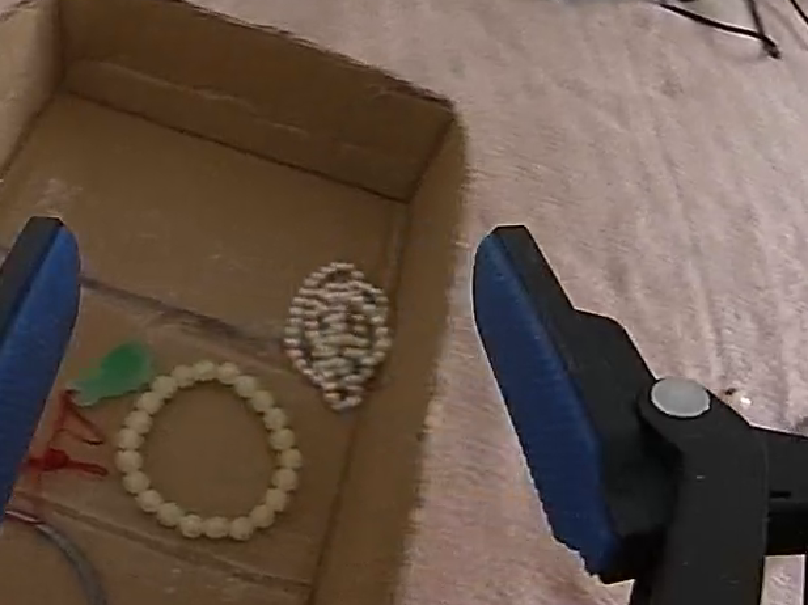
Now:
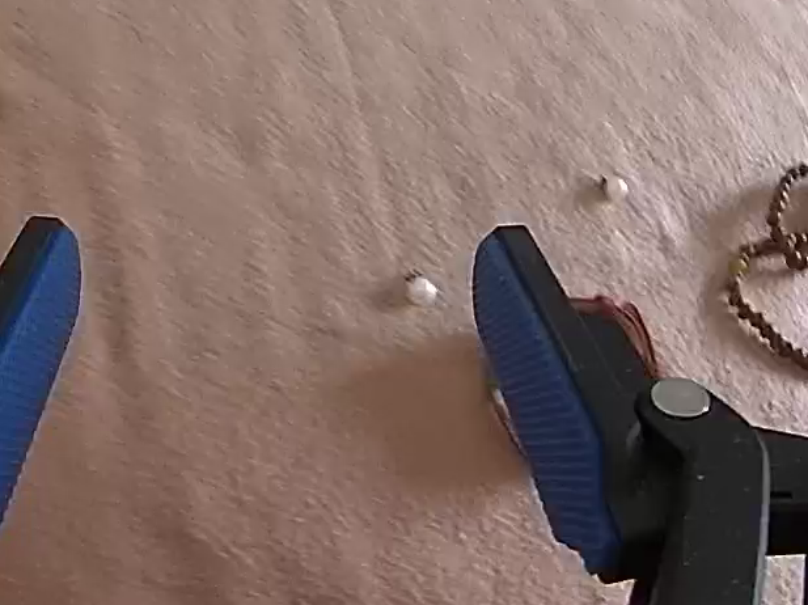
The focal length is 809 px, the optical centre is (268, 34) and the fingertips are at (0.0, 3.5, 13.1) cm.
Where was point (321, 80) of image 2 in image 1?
[665, 228]
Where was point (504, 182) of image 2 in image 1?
[789, 322]
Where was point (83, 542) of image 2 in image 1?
[498, 595]
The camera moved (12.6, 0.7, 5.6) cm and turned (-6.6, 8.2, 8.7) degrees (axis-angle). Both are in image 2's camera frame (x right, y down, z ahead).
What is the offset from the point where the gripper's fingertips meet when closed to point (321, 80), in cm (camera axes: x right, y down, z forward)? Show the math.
Match in image 1: (665, 228)
Lens distortion: too large to triangulate
Depth ≈ 32.0 cm
Right of the camera = (x - centre x) · depth / focal length = (321 - 268) · 32.0 / 809 = 2.1 cm
Down from the camera = (y - centre y) · depth / focal length = (80 - 34) · 32.0 / 809 = 1.8 cm
Offset = (right, down, depth) - fingertips = (2.1, 1.8, 32.0) - (0.0, 3.5, 13.1) = (2.1, -1.7, 18.9) cm
Would closing now pinch that exact spot? no
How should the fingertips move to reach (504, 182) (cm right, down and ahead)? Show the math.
Match in image 1: (789, 322)
Lens distortion: too large to triangulate
Depth ≈ 29.9 cm
Right of the camera ≈ 9.1 cm
Down from the camera ≈ 5.7 cm
Offset = (right, down, depth) - fingertips = (9.1, 5.7, 29.9) - (0.0, 3.5, 13.1) = (9.1, 2.2, 16.8) cm
Would closing now pinch that exact spot? no
